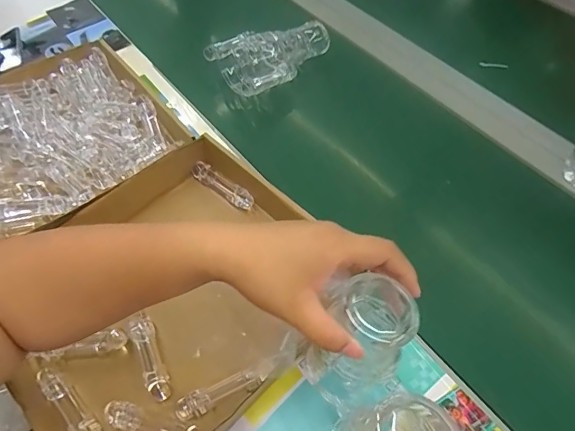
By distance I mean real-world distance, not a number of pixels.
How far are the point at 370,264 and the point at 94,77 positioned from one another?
53.5 cm

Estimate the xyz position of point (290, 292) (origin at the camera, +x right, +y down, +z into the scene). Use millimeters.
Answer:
(2, 50, 271)

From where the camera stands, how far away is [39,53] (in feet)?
2.324

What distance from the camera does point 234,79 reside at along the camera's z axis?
0.674 m

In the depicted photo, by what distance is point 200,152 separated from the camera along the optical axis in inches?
20.89

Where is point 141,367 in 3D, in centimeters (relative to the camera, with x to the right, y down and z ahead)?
(-14.9, 15.5, 42.7)

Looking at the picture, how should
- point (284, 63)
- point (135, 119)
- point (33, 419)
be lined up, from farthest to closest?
point (284, 63) > point (135, 119) > point (33, 419)

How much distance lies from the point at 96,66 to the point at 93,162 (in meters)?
0.187

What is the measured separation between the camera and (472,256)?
654 millimetres

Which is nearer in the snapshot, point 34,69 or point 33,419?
point 33,419

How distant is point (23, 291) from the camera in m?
0.295

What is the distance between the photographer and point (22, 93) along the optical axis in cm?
58.3

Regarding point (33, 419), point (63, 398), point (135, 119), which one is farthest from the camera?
point (135, 119)

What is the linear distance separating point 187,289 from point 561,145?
0.545 m

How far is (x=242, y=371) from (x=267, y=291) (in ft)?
0.562

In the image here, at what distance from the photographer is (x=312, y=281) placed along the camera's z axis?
275 millimetres

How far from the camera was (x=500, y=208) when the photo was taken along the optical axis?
2.062 ft

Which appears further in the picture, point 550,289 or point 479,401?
point 550,289

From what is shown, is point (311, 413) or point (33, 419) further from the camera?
point (311, 413)

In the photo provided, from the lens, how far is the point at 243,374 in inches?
15.96

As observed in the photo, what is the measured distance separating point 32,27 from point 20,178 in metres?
0.369

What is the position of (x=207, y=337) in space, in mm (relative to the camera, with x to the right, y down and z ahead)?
(-80, 122, 419)

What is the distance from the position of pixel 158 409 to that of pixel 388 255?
275 mm
